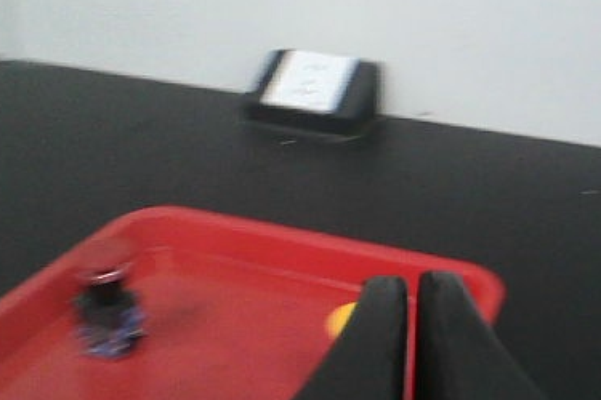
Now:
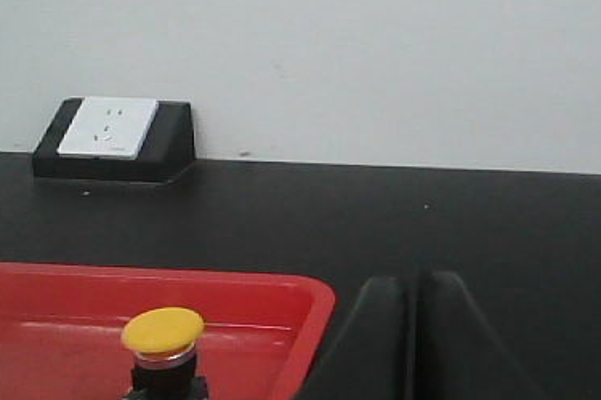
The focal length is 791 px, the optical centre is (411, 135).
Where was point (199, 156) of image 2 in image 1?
[384, 112]
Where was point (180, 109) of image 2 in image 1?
[371, 67]
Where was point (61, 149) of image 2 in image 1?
[272, 99]
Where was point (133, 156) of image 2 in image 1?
[332, 111]
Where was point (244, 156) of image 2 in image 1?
[424, 115]
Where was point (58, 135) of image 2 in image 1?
[269, 84]
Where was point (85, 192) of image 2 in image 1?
[287, 141]
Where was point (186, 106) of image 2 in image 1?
[377, 64]
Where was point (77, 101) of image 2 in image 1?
[285, 53]
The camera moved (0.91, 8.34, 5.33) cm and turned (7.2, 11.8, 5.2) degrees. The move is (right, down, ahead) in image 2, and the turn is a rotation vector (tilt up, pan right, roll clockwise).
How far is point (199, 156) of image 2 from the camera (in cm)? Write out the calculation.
Same point in image 1: (384, 112)
Lens distortion: small
Corrected for the turn = (384, 112) rotated by (-7.2, -11.8, -5.2) degrees = (219, 223)
Shift in y = 223 - 156 = 67 px
Pixels from centre = 223 - 135 = 88 px
Depth = (focal length * move down - pixels from centre * move ahead) / shift = (791 * 8.34 - 88 * 5.33) / 67 = (6596.94 - 469.04) / 67 = 6127.9 / 67 = 91.5 cm
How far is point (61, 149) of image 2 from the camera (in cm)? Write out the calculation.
Same point in image 1: (272, 99)
Lens distortion: small
Corrected for the turn = (272, 99) rotated by (-7.2, -11.8, -5.2) degrees = (96, 221)
Shift in y = 221 - 149 = 72 px
Pixels from centre = 221 - 135 = 86 px
Depth = (focal length * move down - pixels from centre * move ahead) / shift = (791 * 8.34 - 86 * 5.33) / 72 = (6596.94 - 458.38) / 72 = 6138.56 / 72 = 85.3 cm
